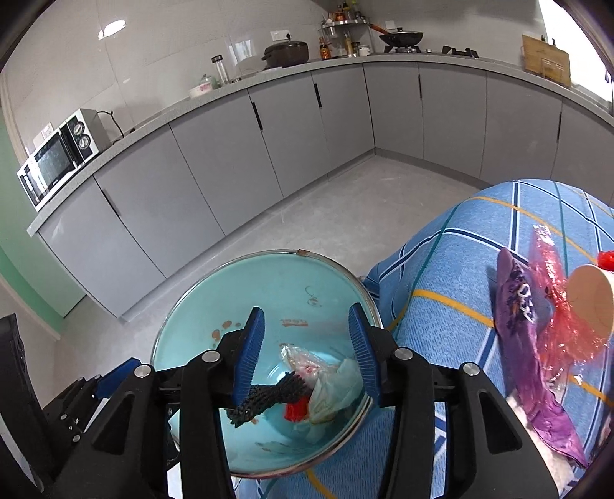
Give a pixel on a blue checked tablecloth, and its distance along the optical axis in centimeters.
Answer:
(461, 269), 16.1 centimeters

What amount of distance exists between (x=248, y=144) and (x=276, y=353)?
0.986 meters

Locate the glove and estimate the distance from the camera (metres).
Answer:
(269,395), 0.258 metres

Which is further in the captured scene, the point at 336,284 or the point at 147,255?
the point at 147,255

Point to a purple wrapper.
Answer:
(526,346)

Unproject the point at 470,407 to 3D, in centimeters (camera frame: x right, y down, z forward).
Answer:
(4.9, 4.5, 4.5)

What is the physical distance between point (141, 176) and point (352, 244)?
1.002 meters

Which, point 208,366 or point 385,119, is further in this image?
point 385,119

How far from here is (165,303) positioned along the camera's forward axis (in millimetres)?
1075

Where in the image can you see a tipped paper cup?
(591,303)

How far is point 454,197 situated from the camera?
114.9cm

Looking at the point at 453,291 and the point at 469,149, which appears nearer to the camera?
the point at 453,291

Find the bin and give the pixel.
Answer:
(269, 284)

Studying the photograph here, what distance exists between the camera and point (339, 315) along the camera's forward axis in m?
0.266

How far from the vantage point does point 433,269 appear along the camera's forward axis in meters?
0.174

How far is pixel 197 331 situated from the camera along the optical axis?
0.252 metres

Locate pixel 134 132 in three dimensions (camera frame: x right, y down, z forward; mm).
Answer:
(-668, -471, 663)

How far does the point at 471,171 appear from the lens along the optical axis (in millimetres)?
1095

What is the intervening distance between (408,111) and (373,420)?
5.144 feet

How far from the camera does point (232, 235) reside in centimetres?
124.9

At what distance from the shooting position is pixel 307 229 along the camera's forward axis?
1234 mm

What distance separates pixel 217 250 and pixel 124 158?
0.696 metres
